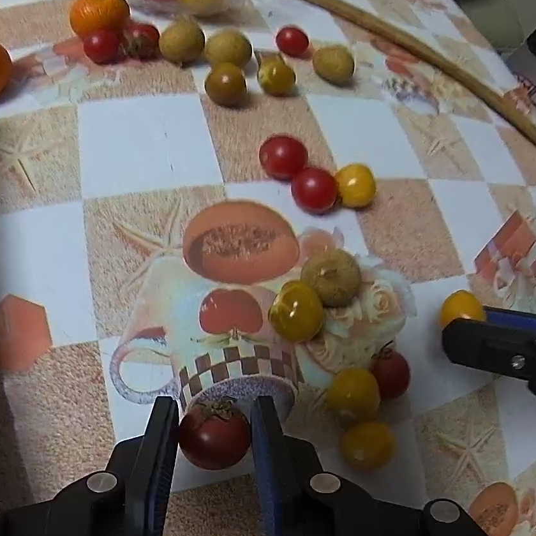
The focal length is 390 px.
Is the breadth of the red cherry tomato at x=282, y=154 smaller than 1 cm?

no

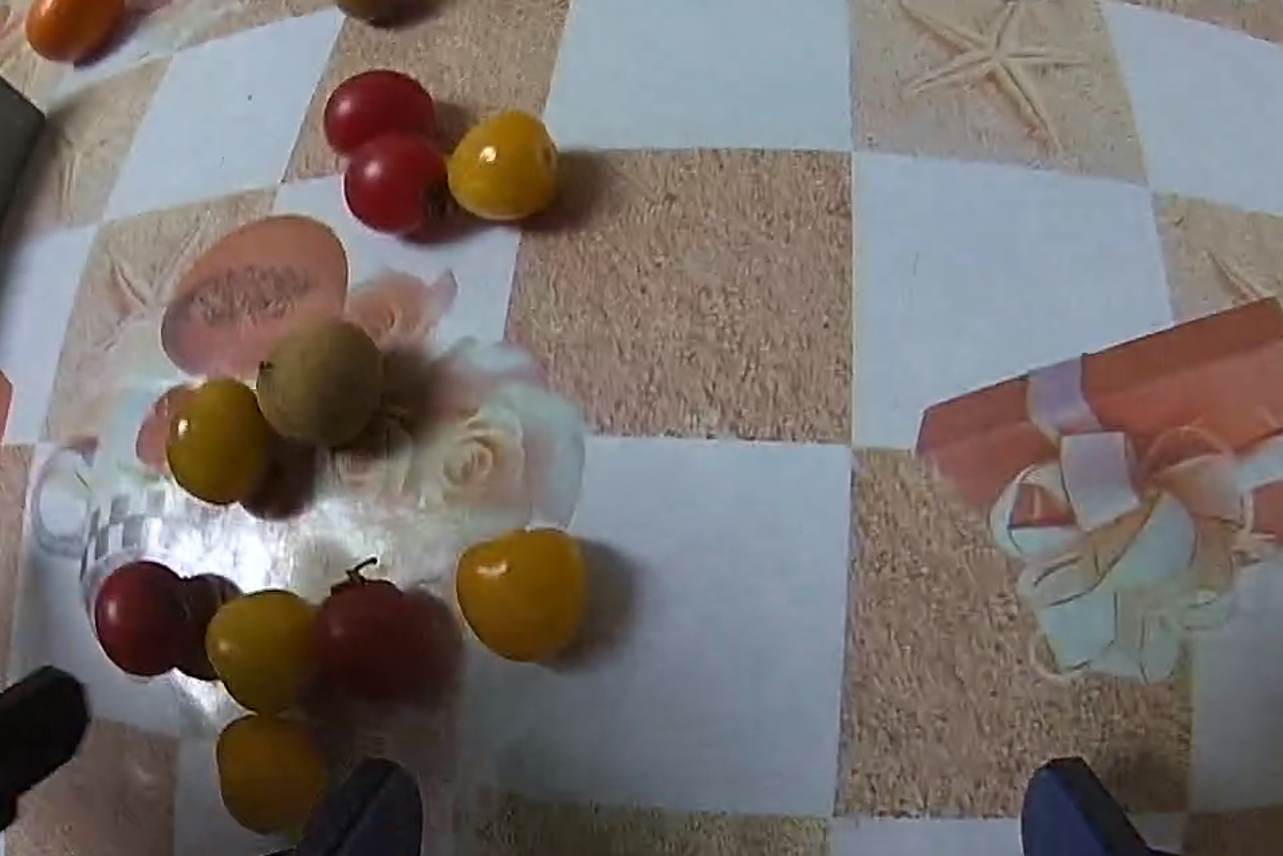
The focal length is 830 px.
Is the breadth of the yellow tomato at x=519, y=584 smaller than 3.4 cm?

yes

